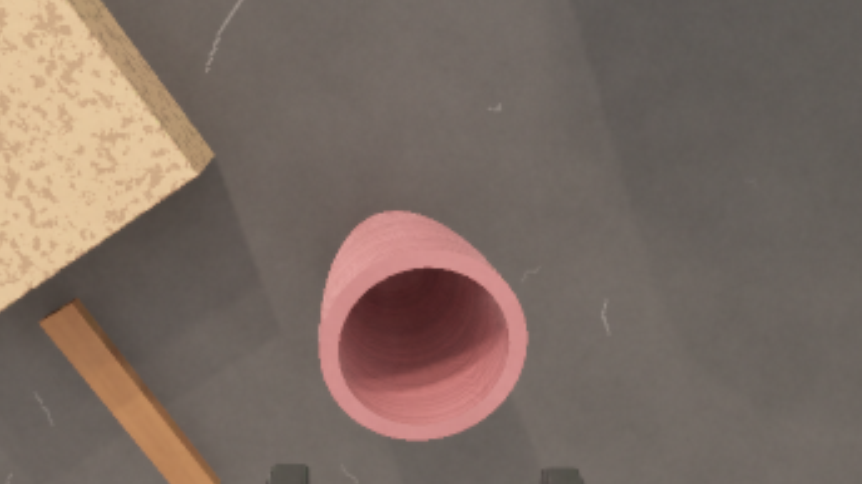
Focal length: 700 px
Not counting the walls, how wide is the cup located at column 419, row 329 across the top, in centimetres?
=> Roughly 4.1 cm
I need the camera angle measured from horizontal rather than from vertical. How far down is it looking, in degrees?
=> Roughly 71 deg
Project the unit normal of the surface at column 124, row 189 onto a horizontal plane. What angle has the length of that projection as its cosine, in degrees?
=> Roughly 90 deg
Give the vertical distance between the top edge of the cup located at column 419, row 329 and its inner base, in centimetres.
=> Roughly 7.2 cm
